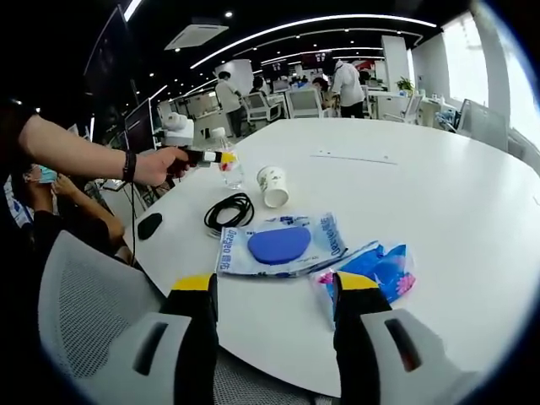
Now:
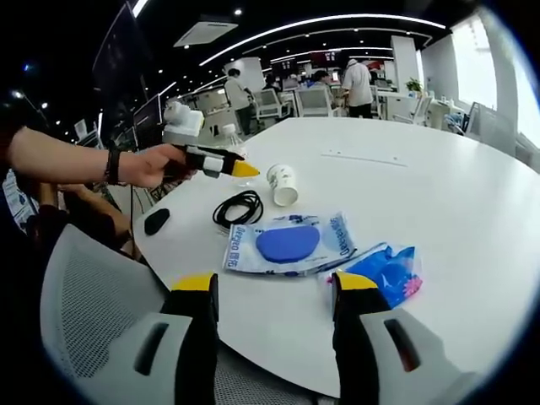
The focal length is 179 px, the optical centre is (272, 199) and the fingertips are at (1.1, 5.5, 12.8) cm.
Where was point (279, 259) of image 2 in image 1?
[271, 260]
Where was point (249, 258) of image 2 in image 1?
[241, 260]
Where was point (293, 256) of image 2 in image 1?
[284, 258]
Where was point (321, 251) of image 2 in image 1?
[312, 252]
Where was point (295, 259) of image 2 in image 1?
[286, 260]
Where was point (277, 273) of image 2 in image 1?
[268, 275]
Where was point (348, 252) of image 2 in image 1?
[339, 251]
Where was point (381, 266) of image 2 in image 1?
[373, 264]
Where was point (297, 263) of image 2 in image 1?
[288, 264]
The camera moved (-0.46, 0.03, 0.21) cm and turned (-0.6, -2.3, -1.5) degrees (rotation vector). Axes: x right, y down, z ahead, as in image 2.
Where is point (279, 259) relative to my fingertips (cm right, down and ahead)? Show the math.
Same point in image 1: (271, 260)
Lens distortion: small
With the camera's turn undone = (271, 260) rotated by (0.6, 2.3, 1.5) degrees = (277, 258)
Shift in x = 277 - 279 = -2 px, too small to triangulate
Depth ≈ 26.6 cm
Right of the camera ≈ 1.1 cm
Down from the camera ≈ 9.3 cm
From the fingertips = (right, down, depth) - fingertips = (1.1, 9.3, 26.6) - (1.1, 5.5, 12.8) = (0.0, 3.8, 13.8) cm
Between the fingers? no
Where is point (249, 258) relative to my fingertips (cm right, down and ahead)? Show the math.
Same point in image 1: (241, 260)
Lens distortion: small
With the camera's turn undone = (241, 260) rotated by (0.6, 2.3, 1.5) degrees = (247, 257)
Shift in x = 247 - 249 = -2 px, too small to triangulate
Depth ≈ 28.1 cm
Right of the camera ≈ -3.8 cm
Down from the camera ≈ 9.7 cm
From the fingertips = (right, down, depth) - fingertips = (-3.8, 9.7, 28.1) - (1.1, 5.5, 12.8) = (-4.9, 4.2, 15.3) cm
Between the fingers? no
